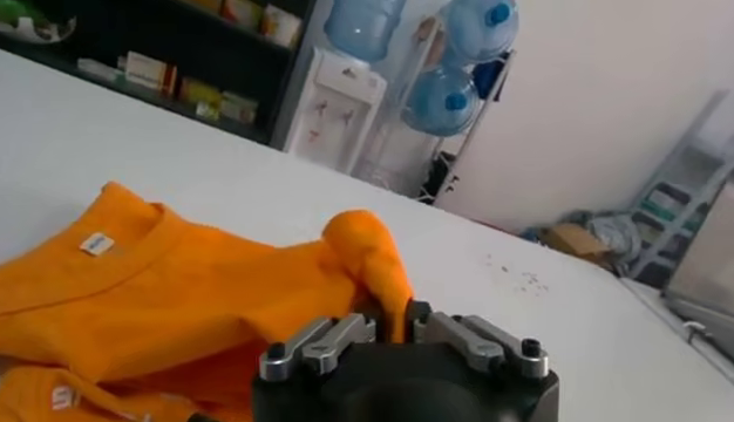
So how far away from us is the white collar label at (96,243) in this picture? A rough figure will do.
26 cm
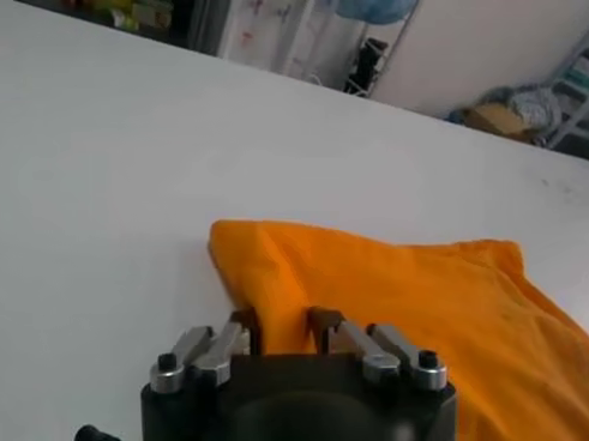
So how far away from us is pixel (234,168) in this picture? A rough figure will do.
35 cm
